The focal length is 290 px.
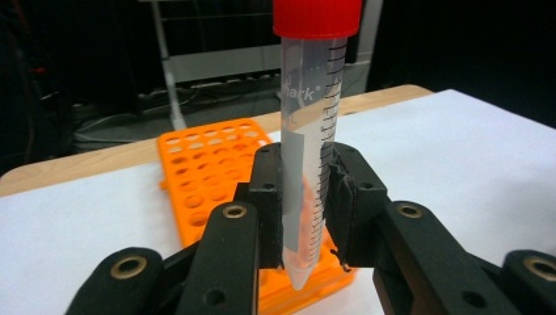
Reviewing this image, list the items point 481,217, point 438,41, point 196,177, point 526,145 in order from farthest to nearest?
point 438,41, point 526,145, point 481,217, point 196,177

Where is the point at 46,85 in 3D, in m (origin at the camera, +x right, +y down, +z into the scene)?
(-1.201, -0.374, 1.466)

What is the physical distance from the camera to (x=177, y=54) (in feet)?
5.685

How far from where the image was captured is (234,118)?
5.910 ft

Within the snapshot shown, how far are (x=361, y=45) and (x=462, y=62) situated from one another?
66.81 inches

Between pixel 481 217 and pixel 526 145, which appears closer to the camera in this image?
pixel 481 217

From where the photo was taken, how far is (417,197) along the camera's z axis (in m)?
0.334

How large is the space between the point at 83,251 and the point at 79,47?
5.336ft

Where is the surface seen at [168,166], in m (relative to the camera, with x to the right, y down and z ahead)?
(-0.113, 0.008, 0.294)

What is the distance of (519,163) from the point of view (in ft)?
1.299

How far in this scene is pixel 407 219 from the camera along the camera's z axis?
67 mm

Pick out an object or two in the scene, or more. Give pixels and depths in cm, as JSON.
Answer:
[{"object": "upright red-capped tube", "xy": [311, 131], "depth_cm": 7.4}]

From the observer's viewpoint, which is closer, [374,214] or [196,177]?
[374,214]

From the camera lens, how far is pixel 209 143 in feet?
1.095

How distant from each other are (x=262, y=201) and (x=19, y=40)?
77.40 inches

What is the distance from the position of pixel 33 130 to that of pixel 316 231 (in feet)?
4.750

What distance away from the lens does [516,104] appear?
2.975 feet

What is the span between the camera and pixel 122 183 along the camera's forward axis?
342mm
